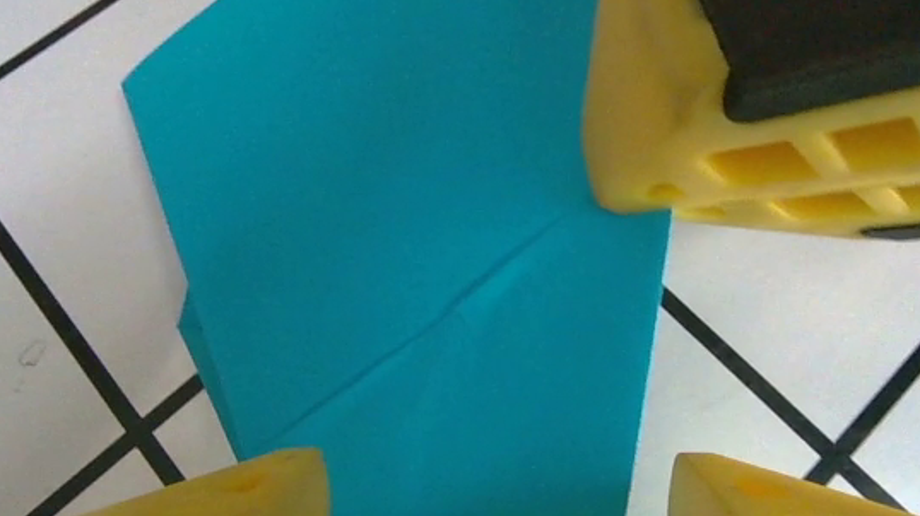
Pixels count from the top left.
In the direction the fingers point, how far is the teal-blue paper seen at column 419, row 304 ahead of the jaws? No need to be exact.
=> 5 centimetres
